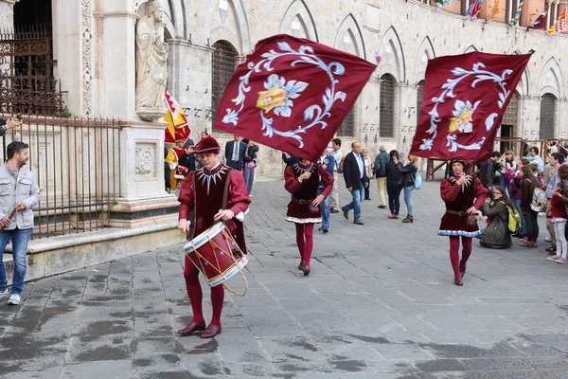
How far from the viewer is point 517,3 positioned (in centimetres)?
3909

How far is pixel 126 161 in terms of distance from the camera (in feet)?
32.1

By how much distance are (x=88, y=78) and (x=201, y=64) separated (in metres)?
10.2

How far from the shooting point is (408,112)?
32375 mm

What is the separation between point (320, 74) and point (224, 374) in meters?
3.03

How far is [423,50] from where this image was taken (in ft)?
109

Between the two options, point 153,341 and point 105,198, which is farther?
point 105,198

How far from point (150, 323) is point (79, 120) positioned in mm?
3985

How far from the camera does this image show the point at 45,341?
5.57 m

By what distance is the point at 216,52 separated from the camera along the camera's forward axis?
2086 centimetres

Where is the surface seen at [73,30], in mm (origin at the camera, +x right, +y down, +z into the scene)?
(-3030, -2281, 9609)

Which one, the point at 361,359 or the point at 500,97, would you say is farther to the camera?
the point at 500,97

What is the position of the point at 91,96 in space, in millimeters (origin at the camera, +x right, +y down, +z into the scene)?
(-2828, -1369, 9805)

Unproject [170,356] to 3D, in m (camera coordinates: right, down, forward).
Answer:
(-0.88, 1.31, 5.22)

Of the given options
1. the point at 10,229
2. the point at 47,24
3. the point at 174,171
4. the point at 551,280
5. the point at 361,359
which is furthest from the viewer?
the point at 174,171

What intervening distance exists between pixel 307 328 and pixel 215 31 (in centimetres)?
1570

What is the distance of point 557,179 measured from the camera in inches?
416

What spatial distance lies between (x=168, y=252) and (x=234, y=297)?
9.23 feet

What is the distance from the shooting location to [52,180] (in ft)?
30.7

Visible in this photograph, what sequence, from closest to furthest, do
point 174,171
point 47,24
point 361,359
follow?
point 361,359, point 47,24, point 174,171

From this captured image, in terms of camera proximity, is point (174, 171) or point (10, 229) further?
point (174, 171)

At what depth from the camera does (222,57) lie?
21172 mm

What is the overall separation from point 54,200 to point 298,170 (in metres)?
3.15
